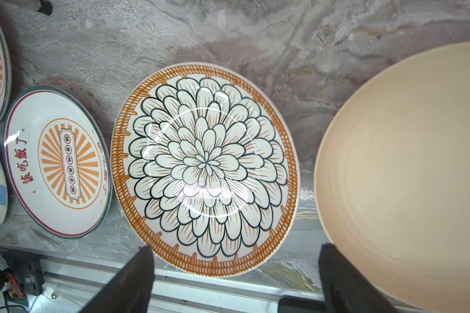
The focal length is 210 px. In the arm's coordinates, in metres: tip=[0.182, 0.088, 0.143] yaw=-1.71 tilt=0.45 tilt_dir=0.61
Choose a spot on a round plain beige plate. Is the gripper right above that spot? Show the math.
Round plain beige plate: at (428, 167)
Going straight down, the gripper lands at: (272, 170)
Error right in the image ≈ 0.132 m
Error up in the image ≈ 0.008 m
Image right, in the arm's axes = (cos(yaw), sin(yaw)) = (cos(-1.71), sin(-1.71)) = (-0.139, -0.990)
Image up, in the arm's axes = (-sin(yaw), cos(yaw)) = (0.990, -0.139)
Move = error right × image right + error up × image up = 0.132 × (-0.139, -0.990) + 0.008 × (0.990, -0.139) = (-0.010, -0.132) m
Goal = tip + move = (0.182, 0.088) + (-0.010, -0.132) = (0.172, -0.044) m
Distance to move = √((-0.010)² + (-0.132)²) = 0.132 m
Lined up (within 0.02 m)? 0.132 ≥ 0.02, so no
